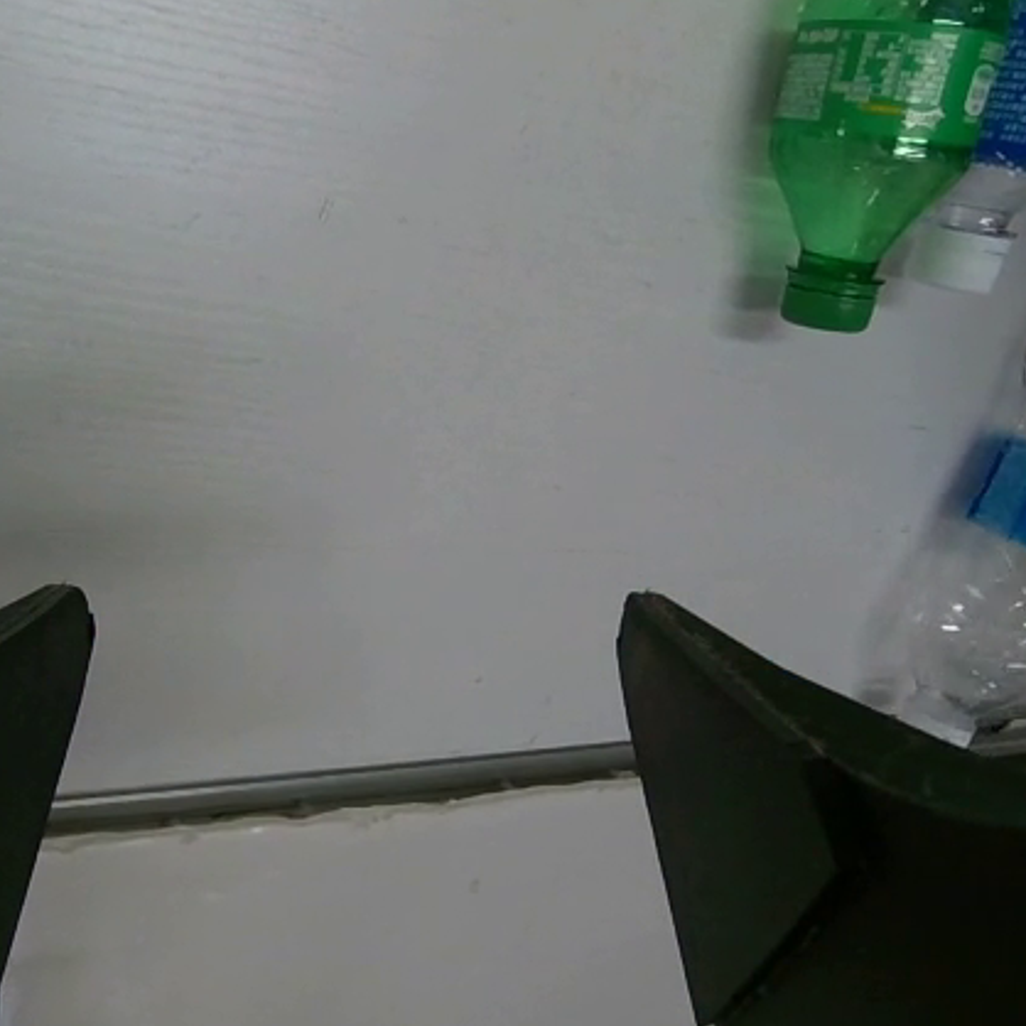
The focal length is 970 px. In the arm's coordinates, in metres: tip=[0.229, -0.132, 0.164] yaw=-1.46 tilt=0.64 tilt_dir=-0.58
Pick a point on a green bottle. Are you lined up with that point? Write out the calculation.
Green bottle: pixel (899, 45)
Where the gripper would land, going straight down: (137, 368)
Offset right in the picture ≈ 0.220 m
Offset up in the picture ≈ 0.087 m
Picture right, in the arm's axes = (cos(yaw), sin(yaw)) = (cos(-1.46), sin(-1.46)) = (0.111, -0.994)
Picture up, in the arm's axes = (-sin(yaw), cos(yaw)) = (0.994, 0.111)
Move = offset right × picture right + offset up × picture up = 0.220 × (0.111, -0.994) + 0.087 × (0.994, 0.111) = (0.111, -0.209) m
Goal = tip + move = (0.229, -0.132) + (0.111, -0.209) = (0.340, -0.341) m
Distance to move = √(0.111² + (-0.209)²) = 0.237 m
Lined up (within 0.02 m)? 0.237 ≥ 0.02, so no
